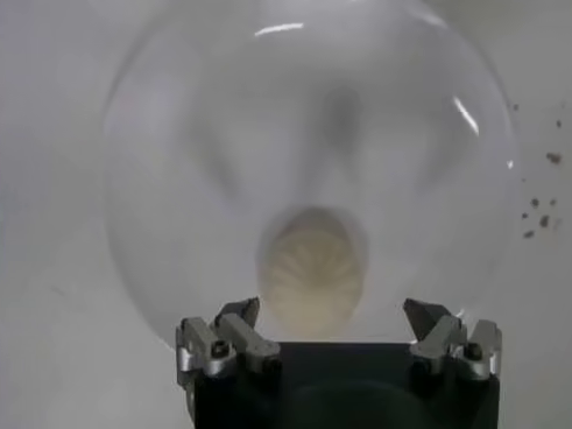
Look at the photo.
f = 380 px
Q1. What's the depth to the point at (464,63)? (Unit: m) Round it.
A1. approx. 0.28m

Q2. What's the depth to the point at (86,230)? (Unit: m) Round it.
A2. approx. 0.30m

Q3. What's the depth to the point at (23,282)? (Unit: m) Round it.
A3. approx. 0.30m

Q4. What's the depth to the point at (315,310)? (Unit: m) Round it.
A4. approx. 0.27m

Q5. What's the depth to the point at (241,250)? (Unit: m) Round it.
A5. approx. 0.30m

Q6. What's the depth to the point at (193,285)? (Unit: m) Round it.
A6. approx. 0.30m

